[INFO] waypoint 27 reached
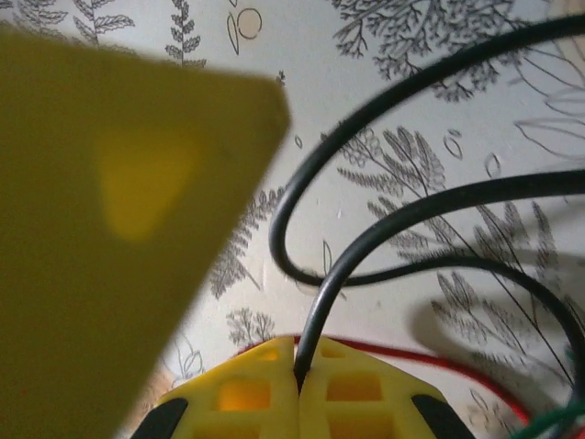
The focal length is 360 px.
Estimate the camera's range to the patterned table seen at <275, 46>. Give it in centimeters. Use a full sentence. The camera is separated from the patterned table seen at <275, 46> by 9 cm.
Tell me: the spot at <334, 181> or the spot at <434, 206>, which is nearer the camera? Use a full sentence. Depth-wise, of the spot at <334, 181> and the spot at <434, 206>, the nearer is the spot at <434, 206>.
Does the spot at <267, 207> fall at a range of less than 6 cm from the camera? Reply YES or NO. NO
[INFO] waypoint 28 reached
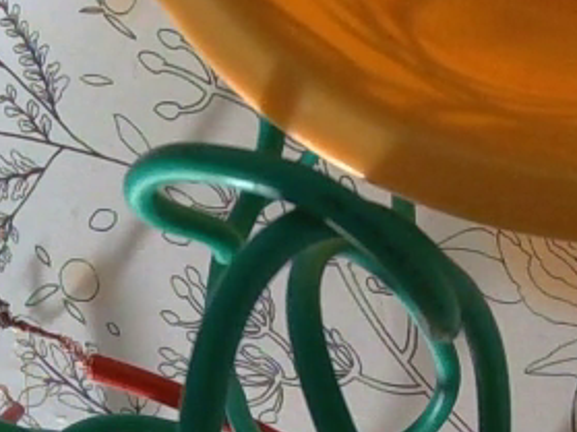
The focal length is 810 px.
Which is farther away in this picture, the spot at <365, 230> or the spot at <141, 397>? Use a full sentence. Of the pair the spot at <365, 230> and the spot at <141, 397>, the one farther out is the spot at <141, 397>.
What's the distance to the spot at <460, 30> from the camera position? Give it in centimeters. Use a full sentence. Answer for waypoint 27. The camera sees the spot at <460, 30> at a depth of 8 cm.
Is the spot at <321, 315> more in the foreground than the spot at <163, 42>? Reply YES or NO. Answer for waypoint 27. YES
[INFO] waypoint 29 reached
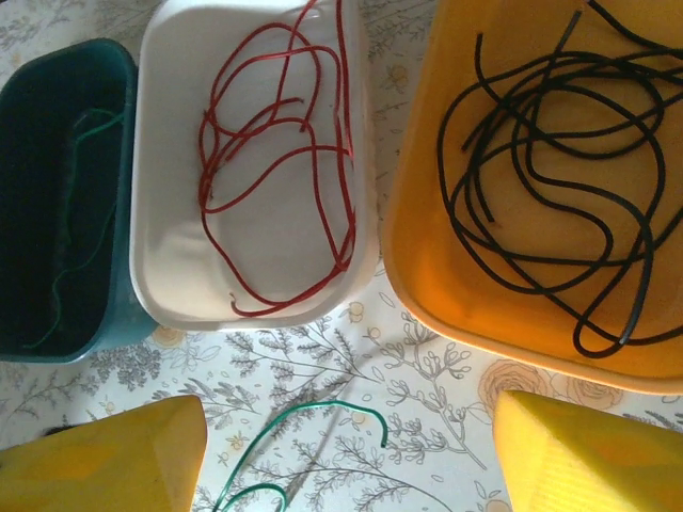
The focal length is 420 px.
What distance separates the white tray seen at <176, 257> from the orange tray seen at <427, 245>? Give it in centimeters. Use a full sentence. The segment joining the white tray seen at <176, 257> and the orange tray seen at <427, 245> has a length of 18 cm.
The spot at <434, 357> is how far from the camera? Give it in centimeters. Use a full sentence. The estimated depth of the spot at <434, 357> from the camera is 26 cm.
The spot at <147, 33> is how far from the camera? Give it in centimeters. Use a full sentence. The distance from the camera to the spot at <147, 33> is 29 cm.
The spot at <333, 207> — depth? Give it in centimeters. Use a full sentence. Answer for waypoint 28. Along the camera's viewing axis, the spot at <333, 207> is 6 cm out.
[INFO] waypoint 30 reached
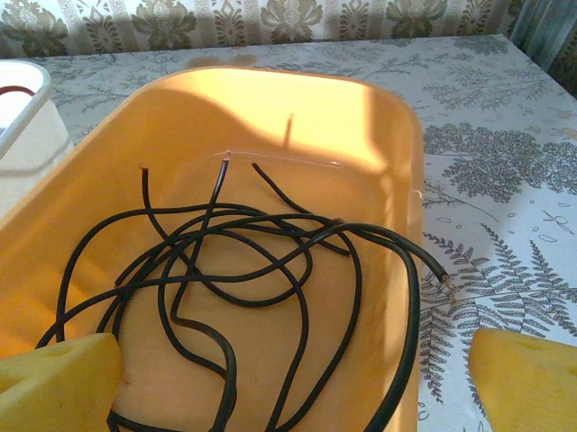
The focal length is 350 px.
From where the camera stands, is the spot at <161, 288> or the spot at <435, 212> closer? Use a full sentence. Between the spot at <161, 288> and the spot at <435, 212>, the lens is nearest to the spot at <161, 288>.
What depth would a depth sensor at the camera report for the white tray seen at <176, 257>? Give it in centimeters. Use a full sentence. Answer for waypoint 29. The distance from the camera to the white tray seen at <176, 257> is 29 cm.
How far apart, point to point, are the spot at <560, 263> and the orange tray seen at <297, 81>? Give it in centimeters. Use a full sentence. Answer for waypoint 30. Taking depth into account, the spot at <560, 263> and the orange tray seen at <297, 81> are 19 cm apart.
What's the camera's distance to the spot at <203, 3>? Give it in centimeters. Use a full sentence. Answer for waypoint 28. Seen from the camera, the spot at <203, 3> lies at a depth of 7 cm.
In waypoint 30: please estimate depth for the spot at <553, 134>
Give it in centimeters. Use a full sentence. The camera is separated from the spot at <553, 134> by 28 cm.
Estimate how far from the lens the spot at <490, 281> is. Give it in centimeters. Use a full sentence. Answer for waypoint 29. The estimated depth of the spot at <490, 281> from the camera is 25 cm.
